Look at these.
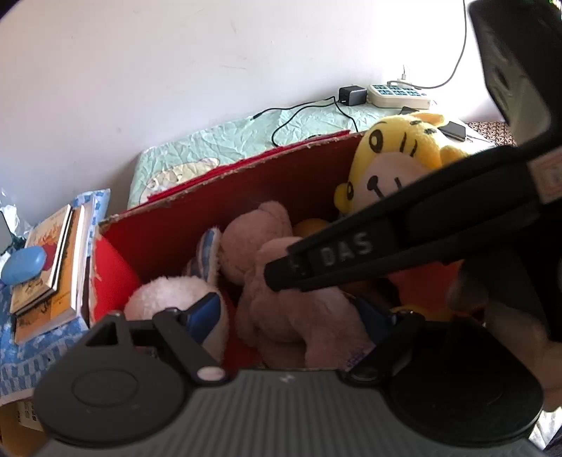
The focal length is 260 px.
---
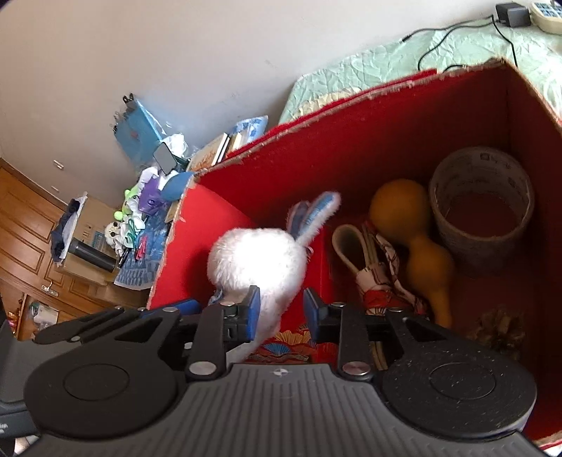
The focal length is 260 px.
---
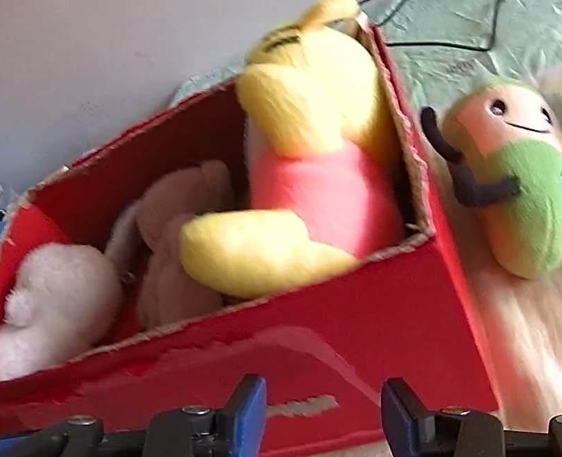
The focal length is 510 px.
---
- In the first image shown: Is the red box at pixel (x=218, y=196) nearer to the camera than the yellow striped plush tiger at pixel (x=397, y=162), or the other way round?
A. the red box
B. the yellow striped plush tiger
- B
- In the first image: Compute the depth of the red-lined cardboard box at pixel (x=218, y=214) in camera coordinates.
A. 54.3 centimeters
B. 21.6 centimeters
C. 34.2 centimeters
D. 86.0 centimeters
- B
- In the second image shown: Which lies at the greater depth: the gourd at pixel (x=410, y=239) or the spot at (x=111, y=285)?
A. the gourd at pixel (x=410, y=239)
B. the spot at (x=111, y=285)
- B
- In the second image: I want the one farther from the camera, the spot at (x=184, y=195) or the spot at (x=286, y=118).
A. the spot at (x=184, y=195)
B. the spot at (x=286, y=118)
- B
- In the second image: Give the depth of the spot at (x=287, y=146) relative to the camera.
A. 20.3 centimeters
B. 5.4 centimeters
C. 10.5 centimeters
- A
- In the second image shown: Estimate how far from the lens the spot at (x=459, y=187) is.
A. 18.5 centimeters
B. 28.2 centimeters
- A
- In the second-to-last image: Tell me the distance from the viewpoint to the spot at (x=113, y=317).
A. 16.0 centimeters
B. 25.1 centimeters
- A
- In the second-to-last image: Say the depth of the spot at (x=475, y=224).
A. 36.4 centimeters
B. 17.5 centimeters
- B
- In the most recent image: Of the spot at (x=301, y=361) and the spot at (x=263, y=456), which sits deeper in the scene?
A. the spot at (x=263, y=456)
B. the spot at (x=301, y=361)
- A
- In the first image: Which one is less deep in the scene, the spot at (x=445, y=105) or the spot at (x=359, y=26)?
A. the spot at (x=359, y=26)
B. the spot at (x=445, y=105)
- A
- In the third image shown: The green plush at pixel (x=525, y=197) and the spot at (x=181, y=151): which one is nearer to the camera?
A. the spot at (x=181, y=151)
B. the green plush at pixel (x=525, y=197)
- B
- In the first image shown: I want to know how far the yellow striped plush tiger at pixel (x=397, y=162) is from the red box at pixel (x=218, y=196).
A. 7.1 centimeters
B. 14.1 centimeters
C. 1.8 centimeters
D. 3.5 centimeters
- B
